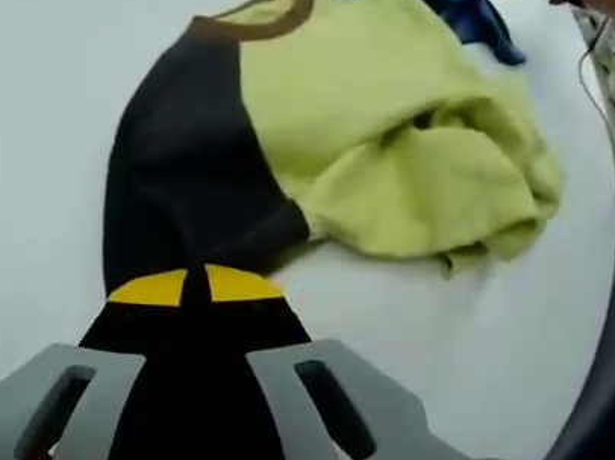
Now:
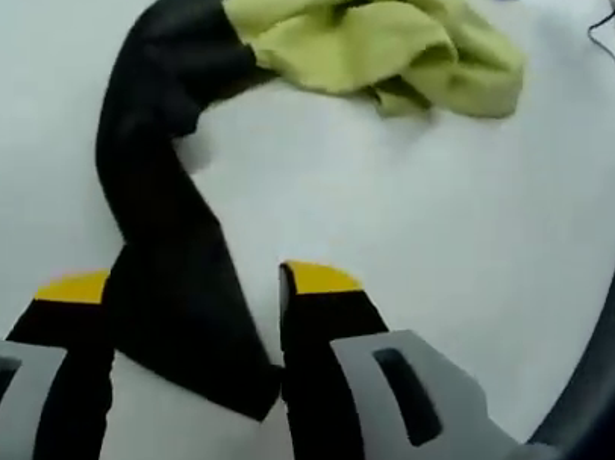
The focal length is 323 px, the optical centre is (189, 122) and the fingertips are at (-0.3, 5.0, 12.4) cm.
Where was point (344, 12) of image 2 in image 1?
[398, 133]
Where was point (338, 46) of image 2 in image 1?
[398, 188]
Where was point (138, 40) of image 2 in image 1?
[128, 164]
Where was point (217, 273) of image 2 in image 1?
out of view
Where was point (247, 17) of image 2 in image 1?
[286, 151]
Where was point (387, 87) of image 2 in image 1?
[460, 250]
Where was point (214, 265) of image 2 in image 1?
out of view
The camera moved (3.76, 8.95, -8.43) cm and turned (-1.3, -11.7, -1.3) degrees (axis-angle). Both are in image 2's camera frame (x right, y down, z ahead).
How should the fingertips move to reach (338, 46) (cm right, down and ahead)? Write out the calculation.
Match in image 1: (398, 188)
Lens distortion: too large to triangulate
Depth ≈ 21.3 cm
Right of the camera ≈ 10.8 cm
Down from the camera ≈ -5.6 cm
From the fingertips = (right, down, depth) - fingertips = (10.8, -5.6, 21.3) - (-0.3, 5.0, 12.4) = (11.1, -10.6, 8.9) cm
Between the fingers? no
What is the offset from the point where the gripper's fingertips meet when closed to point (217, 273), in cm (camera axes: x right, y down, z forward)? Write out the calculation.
Match in image 1: out of view, so can't triangulate
Depth ≈ 13.1 cm
Right of the camera ≈ 1.2 cm
Down from the camera ≈ 6.7 cm
From the fingertips = (right, down, depth) - fingertips = (1.2, 6.7, 13.1) - (-0.3, 5.0, 12.4) = (1.5, 1.7, 0.7) cm
Between the fingers? maybe
